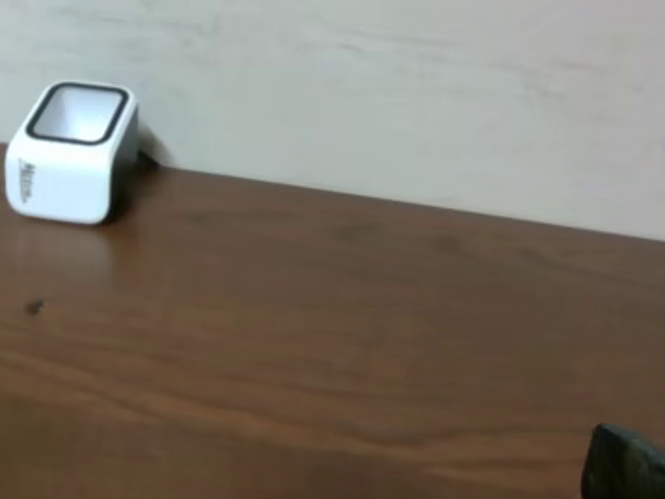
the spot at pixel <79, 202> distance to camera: 472 mm
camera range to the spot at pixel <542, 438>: 351 mm
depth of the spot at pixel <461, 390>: 377 mm
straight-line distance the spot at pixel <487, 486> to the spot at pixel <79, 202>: 362 mm
